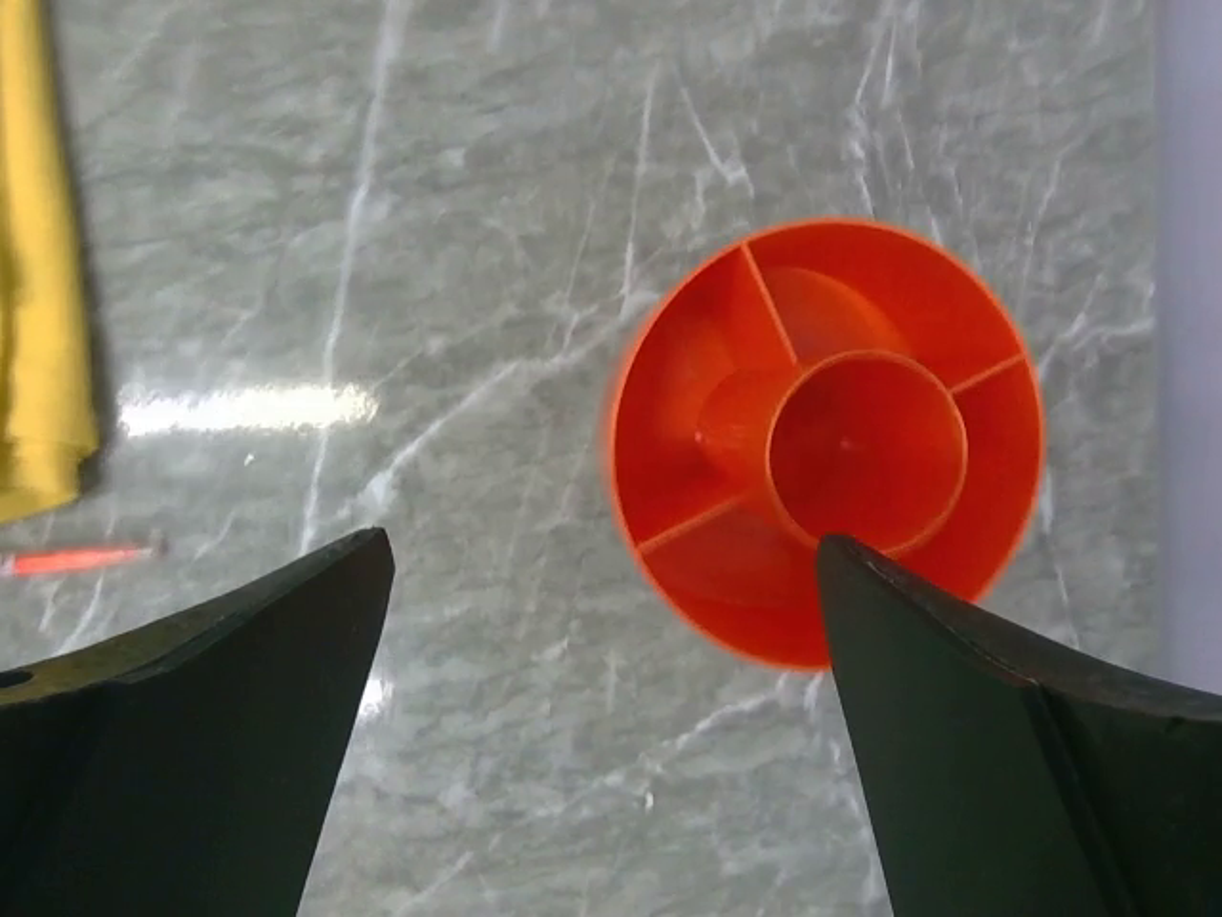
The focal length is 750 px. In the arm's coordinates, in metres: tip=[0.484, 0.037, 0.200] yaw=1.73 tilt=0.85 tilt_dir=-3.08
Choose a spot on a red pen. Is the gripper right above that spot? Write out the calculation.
Red pen: at (77, 558)
Going straight down, the gripper lands at: (573, 483)
Offset right in the picture ≈ -0.205 m
Offset up in the picture ≈ -0.030 m
Picture right, in the arm's axes = (cos(yaw), sin(yaw)) = (cos(1.73), sin(1.73)) = (-0.159, 0.987)
Picture up, in the arm's axes = (-sin(yaw), cos(yaw)) = (-0.987, -0.159)
Move = offset right × picture right + offset up × picture up = -0.205 × (-0.159, 0.987) + (-0.030) × (-0.987, -0.159) = (0.062, -0.198) m
Target = tip + move = (0.484, 0.037) + (0.062, -0.198) = (0.546, -0.161) m
Length of the move = √(0.062² + (-0.198)²) = 0.207 m
Lined up (within 0.02 m)? 0.207 ≥ 0.02, so no
